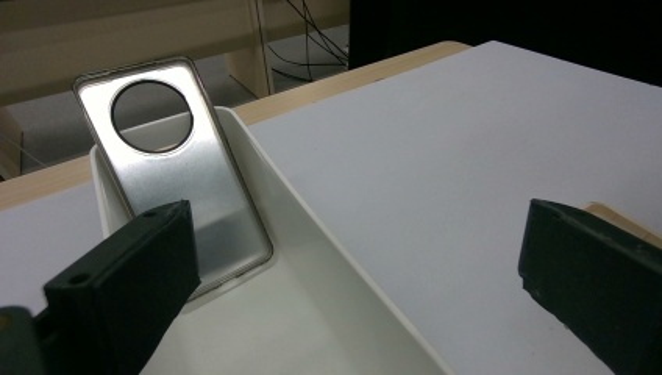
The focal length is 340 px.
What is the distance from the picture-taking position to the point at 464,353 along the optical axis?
0.681 ft

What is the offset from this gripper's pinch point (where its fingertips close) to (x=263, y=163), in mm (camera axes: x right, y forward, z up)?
(-52, 98, 23)

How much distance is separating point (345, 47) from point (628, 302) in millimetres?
2063

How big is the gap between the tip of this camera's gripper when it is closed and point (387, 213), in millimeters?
192

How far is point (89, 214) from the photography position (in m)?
0.313

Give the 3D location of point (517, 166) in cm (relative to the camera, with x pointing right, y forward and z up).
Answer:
(19.2, 34.8, 2.2)

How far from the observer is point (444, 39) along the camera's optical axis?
1.331m

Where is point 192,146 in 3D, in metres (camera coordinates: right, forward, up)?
(-0.101, 0.247, 0.031)

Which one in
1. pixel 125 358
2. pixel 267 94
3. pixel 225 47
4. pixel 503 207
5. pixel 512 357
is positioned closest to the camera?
pixel 125 358

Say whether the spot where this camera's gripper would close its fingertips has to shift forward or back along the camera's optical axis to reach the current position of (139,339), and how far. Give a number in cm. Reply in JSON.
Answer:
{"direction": "back", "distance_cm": 4.4}

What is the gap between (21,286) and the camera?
0.834 feet

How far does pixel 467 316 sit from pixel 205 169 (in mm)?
210

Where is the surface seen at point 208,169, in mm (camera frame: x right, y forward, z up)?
(-90, 250, 14)

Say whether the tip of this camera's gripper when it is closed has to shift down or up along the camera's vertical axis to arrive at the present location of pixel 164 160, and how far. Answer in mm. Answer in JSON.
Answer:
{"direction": "up", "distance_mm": 27}

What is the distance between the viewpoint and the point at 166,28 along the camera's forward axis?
1402mm

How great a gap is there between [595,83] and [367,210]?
0.420 metres

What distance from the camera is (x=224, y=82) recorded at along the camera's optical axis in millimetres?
2107

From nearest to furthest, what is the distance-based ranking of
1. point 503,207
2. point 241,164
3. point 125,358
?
point 125,358
point 241,164
point 503,207

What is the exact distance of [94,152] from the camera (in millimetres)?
214

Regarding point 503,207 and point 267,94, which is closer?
point 503,207

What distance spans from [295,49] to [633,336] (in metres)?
2.438

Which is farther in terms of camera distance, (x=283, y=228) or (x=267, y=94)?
(x=267, y=94)

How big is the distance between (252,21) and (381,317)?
5.546 feet

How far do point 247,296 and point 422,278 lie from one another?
0.417 ft

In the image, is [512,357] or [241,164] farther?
[241,164]

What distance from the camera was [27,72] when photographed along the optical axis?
4.084ft

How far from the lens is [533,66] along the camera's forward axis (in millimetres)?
533
